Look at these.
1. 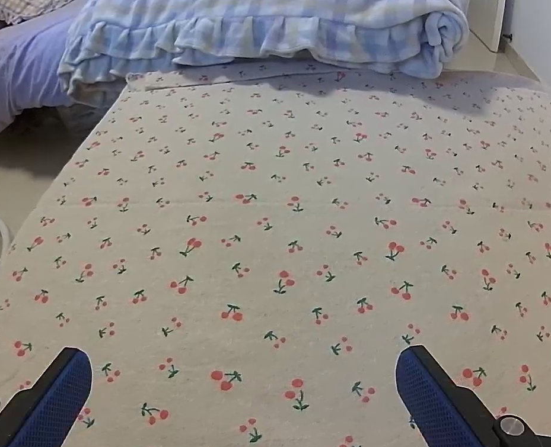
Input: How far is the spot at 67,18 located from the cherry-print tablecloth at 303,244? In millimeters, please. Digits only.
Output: 882
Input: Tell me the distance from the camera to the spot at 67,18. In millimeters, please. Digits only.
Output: 711
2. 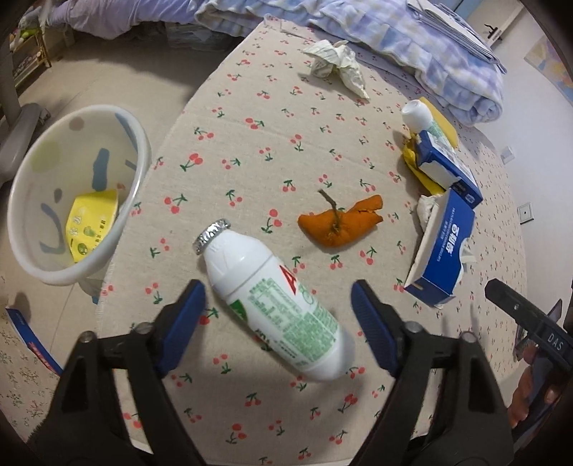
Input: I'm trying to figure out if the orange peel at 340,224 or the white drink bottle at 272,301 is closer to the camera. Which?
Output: white drink bottle
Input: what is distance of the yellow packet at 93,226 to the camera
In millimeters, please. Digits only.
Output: 218
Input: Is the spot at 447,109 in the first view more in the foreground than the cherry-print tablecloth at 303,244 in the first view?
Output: no
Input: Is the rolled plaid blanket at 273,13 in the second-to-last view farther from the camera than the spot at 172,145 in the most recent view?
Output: yes
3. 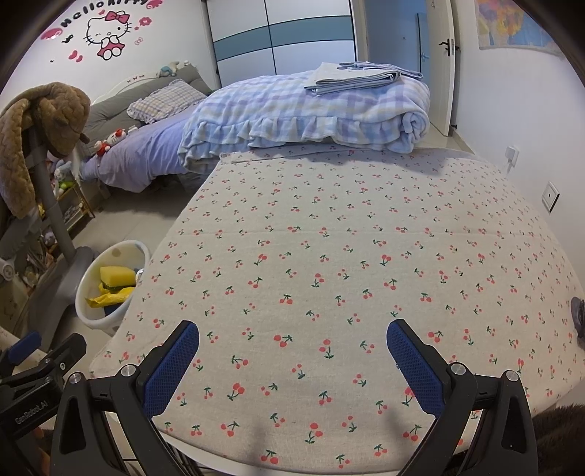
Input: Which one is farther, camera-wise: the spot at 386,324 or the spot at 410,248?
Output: spot at 410,248
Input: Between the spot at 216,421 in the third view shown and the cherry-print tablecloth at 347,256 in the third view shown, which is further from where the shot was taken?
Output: cherry-print tablecloth at 347,256 in the third view shown
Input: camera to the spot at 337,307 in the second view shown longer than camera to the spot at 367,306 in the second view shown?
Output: yes
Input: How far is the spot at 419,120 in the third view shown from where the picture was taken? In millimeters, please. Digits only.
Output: 334
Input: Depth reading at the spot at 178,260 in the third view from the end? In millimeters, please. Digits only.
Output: 261
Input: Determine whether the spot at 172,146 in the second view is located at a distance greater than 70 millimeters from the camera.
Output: yes
